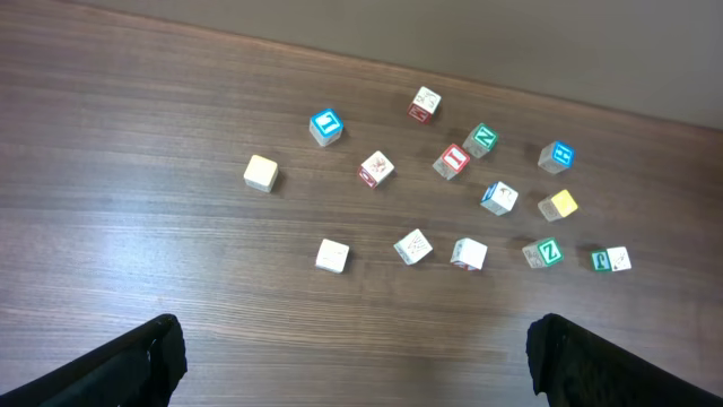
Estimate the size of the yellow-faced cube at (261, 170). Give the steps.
Actual span ≈ 3.5 cm
Endpoints: (255, 188), (266, 160)
Span in the image = √((266 − 255)² + (188 − 160)²) = 30 px
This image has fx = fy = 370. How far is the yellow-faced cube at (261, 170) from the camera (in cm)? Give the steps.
Distance = focal length × actual span ÷ span in the image = 370 × 3.5 ÷ 30 = 43.2 cm
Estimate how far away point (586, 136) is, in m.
0.553
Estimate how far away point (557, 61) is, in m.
0.487
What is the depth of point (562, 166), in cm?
49.8
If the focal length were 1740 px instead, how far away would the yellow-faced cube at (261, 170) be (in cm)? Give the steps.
Distance = focal length × actual span ÷ span in the image = 1740 × 3.5 ÷ 30 = 203.0 cm
